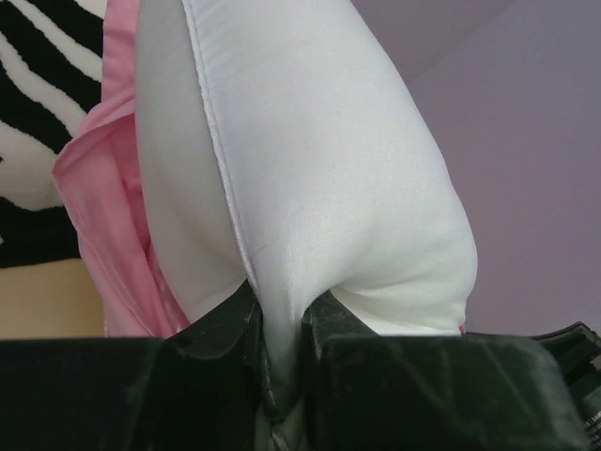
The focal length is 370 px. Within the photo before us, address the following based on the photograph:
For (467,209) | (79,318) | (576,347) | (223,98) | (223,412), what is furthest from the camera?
(467,209)

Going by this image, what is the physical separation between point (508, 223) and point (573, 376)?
510 mm

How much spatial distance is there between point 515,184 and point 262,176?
0.74 meters

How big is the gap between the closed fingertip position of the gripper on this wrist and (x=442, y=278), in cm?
6.8

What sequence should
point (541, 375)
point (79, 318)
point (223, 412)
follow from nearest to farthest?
point (541, 375) < point (223, 412) < point (79, 318)

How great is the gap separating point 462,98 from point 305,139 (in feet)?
2.60

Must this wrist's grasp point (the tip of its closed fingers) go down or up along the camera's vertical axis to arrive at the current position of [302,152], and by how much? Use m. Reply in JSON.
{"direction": "up", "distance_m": 0.042}

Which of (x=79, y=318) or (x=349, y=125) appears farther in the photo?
(x=79, y=318)

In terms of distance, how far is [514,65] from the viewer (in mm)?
709

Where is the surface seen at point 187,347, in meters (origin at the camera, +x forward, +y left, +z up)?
(0.068, 0.022, -0.022)

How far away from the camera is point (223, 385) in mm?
49

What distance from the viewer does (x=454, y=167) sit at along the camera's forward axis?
813 millimetres

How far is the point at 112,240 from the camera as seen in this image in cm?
27.8

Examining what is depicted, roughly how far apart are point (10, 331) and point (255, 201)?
0.39 metres

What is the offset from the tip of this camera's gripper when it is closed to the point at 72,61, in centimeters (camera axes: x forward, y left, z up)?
(19.4, 21.2, 17.6)

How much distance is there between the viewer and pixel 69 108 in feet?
1.11

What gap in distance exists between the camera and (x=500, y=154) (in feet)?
2.41

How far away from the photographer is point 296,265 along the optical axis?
0.343 feet

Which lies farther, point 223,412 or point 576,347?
point 576,347

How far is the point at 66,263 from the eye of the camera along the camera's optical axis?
0.41 m

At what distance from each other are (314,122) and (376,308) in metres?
0.07

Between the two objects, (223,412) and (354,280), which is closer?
(223,412)

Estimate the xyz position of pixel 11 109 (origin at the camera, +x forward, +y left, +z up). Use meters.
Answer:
(0.313, 0.251, 0.105)

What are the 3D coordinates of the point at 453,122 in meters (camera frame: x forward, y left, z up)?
(0.810, -0.333, 0.240)

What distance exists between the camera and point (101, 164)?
0.28 m

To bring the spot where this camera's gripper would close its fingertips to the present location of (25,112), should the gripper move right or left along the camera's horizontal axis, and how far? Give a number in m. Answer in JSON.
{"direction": "left", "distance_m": 0.238}

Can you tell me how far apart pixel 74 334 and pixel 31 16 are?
0.31 metres
